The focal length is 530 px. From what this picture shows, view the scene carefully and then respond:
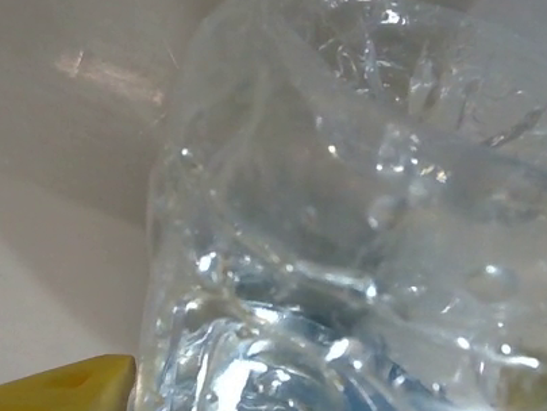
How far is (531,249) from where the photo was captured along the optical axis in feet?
0.31

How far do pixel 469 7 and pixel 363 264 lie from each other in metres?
0.04

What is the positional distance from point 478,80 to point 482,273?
33 millimetres

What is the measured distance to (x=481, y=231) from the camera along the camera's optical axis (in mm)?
91

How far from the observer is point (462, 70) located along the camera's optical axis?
0.09 m

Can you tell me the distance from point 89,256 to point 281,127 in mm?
58

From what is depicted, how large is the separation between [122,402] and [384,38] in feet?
0.24

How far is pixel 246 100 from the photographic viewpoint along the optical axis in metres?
0.09

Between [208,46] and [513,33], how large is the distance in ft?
0.17

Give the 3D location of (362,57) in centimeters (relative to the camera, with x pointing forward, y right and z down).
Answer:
(8.7, 1.5, -2.5)

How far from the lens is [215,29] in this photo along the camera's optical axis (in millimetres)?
89

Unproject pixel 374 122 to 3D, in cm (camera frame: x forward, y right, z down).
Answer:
(9.0, 1.7, -1.4)

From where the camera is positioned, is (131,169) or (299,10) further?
(131,169)

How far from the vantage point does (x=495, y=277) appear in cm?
9.1

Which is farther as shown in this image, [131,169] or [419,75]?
[131,169]

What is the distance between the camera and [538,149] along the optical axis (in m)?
0.09

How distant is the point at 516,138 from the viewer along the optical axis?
0.09 m

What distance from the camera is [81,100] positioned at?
0.10 metres

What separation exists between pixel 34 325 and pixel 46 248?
2.7 centimetres

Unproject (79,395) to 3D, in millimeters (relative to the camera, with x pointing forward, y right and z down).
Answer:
(78, -27, 27)
